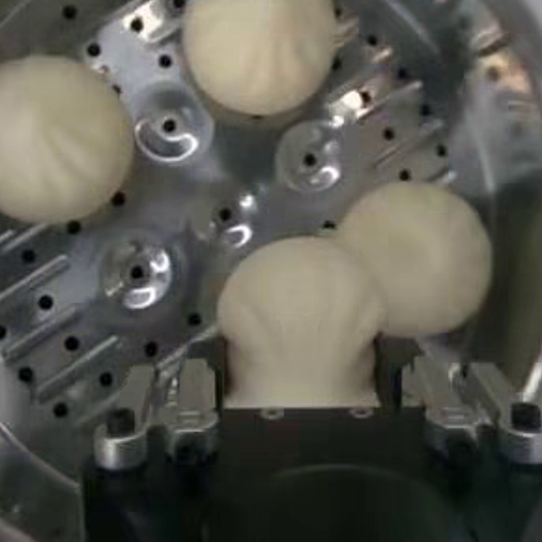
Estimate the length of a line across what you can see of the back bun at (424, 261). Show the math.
Physical size ≈ 7.2 cm
Edge pixels: (384, 185), (459, 327)
Apparent size = √((459 - 384)² + (327 - 185)²) = 161 px
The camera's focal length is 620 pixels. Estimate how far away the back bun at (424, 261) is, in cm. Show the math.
Depth = focal length × physical size / apparent size = 620 × 7.2 / 161 = 27.7 cm
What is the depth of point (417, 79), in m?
0.314
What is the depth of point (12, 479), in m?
0.247
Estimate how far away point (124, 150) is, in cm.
27.9
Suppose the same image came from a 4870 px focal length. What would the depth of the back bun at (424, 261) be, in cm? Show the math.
Depth = focal length × physical size / apparent size = 4870 × 7.2 / 161 = 217.8 cm
